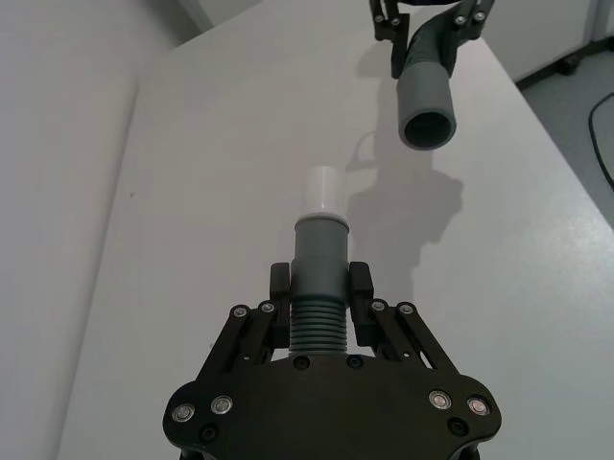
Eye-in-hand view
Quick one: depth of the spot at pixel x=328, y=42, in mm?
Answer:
approximately 493 mm
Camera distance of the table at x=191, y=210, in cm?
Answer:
approximately 45.8 cm
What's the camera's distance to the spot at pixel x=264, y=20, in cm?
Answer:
approximately 60.0 cm
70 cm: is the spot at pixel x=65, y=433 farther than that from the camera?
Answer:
no
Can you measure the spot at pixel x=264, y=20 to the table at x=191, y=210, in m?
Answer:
approximately 0.351 m
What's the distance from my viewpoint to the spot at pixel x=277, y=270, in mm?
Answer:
approximately 166 mm
